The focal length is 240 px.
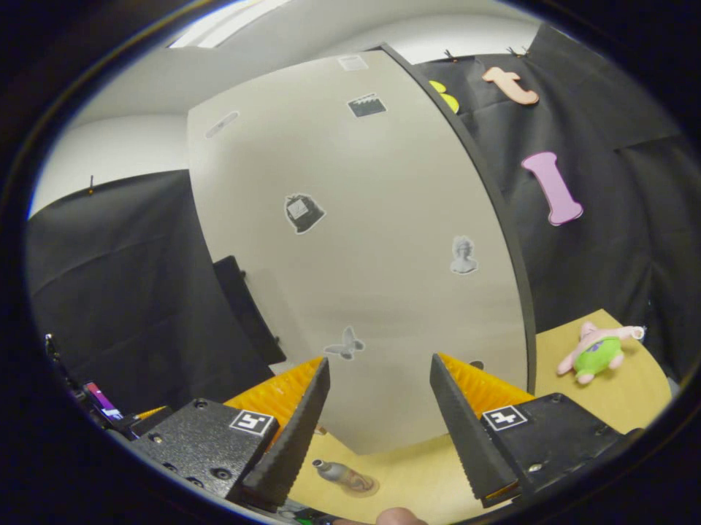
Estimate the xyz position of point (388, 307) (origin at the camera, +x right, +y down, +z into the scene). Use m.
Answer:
(0.032, 0.045, 0.199)

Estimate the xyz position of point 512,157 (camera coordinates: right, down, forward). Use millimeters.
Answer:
(449, -349, 484)

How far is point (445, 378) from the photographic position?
0.338 feet

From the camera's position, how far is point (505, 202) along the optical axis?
52.7cm

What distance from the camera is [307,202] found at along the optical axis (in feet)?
0.651

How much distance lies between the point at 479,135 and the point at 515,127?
0.130m

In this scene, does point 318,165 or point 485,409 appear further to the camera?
point 318,165

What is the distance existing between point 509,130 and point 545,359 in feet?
2.349

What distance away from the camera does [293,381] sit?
10.9 centimetres

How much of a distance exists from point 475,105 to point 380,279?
0.735 m

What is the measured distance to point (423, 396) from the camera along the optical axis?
0.691 feet

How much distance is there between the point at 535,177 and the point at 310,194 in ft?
2.093

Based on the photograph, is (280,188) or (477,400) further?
(280,188)

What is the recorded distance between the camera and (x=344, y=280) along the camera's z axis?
0.203 meters

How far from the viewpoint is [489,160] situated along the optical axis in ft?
1.719

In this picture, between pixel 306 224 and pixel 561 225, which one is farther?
pixel 561 225

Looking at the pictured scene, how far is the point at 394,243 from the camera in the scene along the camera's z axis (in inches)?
7.45
